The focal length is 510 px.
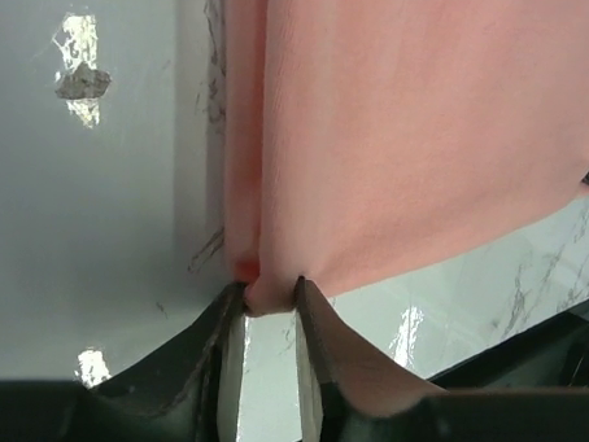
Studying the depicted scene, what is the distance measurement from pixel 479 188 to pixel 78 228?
15.3 cm

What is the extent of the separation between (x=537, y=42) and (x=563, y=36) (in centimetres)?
1.6

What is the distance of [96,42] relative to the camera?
0.101m

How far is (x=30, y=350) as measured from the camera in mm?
116

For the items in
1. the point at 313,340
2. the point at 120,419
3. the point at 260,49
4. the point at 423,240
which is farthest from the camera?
the point at 423,240

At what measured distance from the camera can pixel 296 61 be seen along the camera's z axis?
0.123 m

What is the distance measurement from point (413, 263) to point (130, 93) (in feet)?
0.416

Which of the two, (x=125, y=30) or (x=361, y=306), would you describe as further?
(x=361, y=306)

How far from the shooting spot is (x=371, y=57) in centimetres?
14.1

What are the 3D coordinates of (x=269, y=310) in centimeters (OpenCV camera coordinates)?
(-0.8, 2.6, 14.9)

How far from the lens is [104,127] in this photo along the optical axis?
10.8cm

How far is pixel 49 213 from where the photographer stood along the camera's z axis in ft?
0.353

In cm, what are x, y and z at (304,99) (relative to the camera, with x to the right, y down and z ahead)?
(0.2, -3.1, 12.9)

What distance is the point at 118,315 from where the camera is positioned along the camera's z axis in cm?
12.8

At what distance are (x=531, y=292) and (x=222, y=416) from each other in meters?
0.251

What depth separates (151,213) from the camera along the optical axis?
0.123 m

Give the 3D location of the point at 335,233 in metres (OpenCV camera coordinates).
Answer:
(0.012, 0.004, 0.159)

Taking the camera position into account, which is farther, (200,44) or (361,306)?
(361,306)

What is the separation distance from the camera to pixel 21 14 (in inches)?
3.60

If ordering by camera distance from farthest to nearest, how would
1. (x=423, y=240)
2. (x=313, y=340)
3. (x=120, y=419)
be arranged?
(x=423, y=240) → (x=313, y=340) → (x=120, y=419)

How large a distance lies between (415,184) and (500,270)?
0.358 ft

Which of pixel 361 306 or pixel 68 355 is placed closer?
pixel 68 355

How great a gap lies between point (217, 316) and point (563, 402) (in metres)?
0.087
